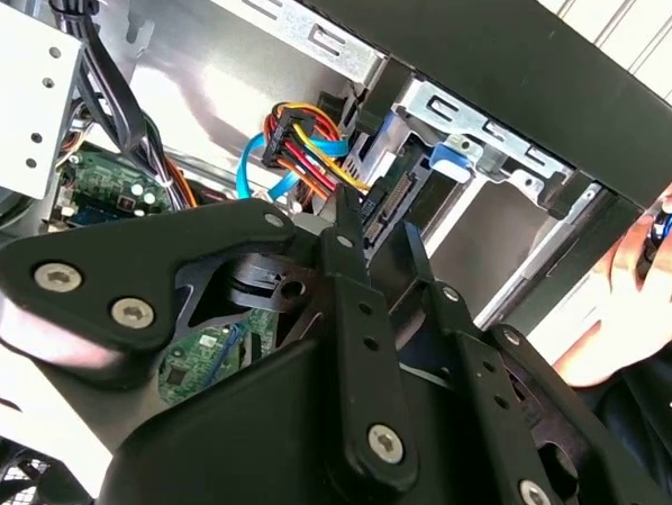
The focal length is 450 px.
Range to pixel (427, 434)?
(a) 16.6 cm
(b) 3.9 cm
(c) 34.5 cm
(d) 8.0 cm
(d)
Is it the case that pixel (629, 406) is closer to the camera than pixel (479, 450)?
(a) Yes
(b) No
(b)
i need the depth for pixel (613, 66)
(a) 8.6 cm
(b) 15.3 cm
(b)
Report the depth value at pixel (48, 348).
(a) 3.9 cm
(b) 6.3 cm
(b)
